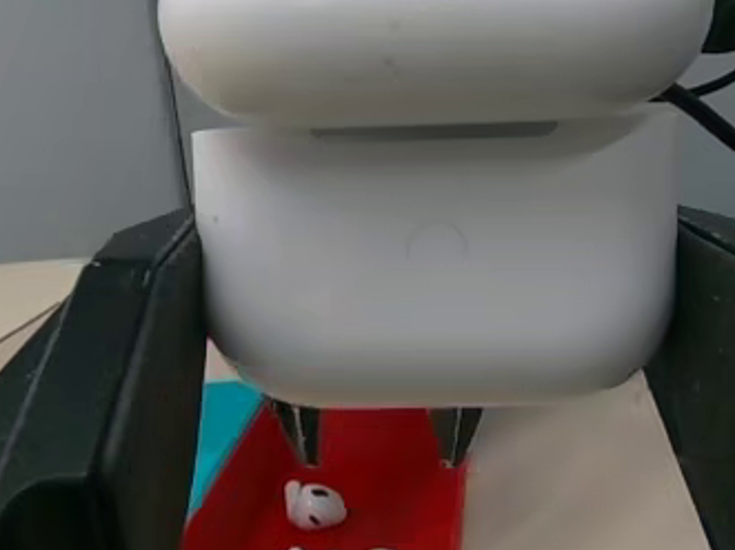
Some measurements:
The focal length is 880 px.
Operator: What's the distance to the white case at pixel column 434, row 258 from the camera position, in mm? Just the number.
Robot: 86
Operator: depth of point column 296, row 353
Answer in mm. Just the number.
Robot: 87
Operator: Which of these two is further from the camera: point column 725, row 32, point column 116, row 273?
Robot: point column 725, row 32
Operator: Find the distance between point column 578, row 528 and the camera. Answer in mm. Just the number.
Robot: 278
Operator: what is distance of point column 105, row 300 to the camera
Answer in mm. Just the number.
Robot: 76
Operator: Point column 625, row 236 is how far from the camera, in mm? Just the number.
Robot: 84
